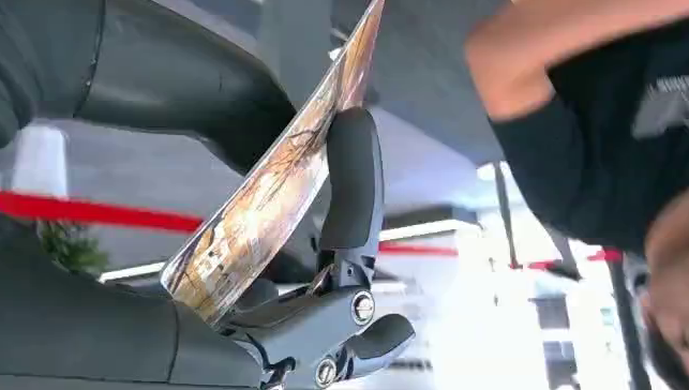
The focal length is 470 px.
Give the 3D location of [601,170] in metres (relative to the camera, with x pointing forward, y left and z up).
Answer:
(0.729, -0.389, 0.036)

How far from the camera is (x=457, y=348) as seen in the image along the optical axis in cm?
517.0

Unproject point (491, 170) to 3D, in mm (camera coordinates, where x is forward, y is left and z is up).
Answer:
(4071, -1247, 205)

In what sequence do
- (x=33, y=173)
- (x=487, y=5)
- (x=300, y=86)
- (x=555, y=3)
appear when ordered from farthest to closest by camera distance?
(x=33, y=173) → (x=487, y=5) → (x=300, y=86) → (x=555, y=3)

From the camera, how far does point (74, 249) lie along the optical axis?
7.908 feet

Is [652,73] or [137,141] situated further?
[137,141]

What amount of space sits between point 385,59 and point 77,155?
2.11 m

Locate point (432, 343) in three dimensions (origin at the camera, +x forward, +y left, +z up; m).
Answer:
(5.296, -0.986, -1.689)

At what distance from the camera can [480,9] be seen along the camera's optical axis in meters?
1.86

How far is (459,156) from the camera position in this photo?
146.45 inches

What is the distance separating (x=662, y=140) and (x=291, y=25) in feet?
3.26

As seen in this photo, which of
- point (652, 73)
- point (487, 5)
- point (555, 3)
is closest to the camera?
point (555, 3)

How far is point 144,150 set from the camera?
2954 millimetres

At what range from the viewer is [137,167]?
3.28 metres

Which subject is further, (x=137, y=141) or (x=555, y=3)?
(x=137, y=141)

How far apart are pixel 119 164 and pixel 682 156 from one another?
127.32 inches

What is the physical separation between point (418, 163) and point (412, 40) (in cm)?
184.6

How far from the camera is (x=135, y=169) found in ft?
10.86

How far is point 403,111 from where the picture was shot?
2777 mm

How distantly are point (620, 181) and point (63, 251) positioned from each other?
2.55 m

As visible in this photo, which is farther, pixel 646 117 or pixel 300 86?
pixel 300 86

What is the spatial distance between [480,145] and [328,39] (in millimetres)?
2293

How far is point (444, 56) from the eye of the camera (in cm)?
218.2
